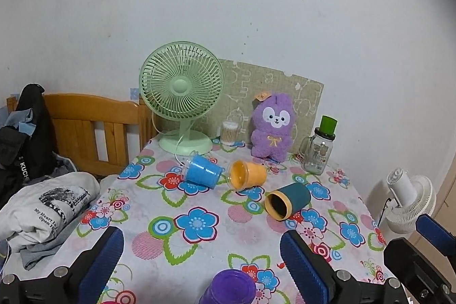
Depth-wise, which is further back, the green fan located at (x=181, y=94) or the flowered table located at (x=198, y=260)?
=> The green fan.
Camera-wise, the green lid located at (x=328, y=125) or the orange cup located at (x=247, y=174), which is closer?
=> The orange cup.
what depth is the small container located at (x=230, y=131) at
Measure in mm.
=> 691 mm.
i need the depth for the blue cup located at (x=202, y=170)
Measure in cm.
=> 47.0 cm.
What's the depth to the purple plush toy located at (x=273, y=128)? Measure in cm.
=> 61.2 cm.
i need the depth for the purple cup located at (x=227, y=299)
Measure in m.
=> 0.193 m.
